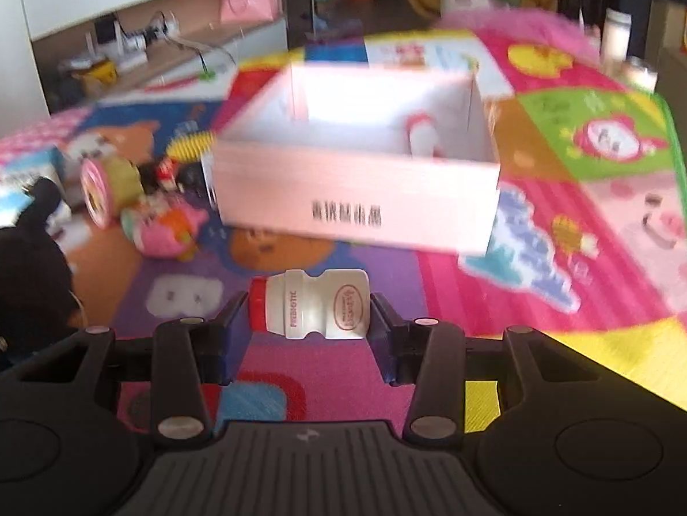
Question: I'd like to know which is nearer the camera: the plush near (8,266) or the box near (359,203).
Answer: The plush.

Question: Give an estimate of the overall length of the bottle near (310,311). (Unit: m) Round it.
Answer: 0.03m.

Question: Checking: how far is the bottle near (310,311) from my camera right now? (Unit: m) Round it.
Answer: 0.12m.

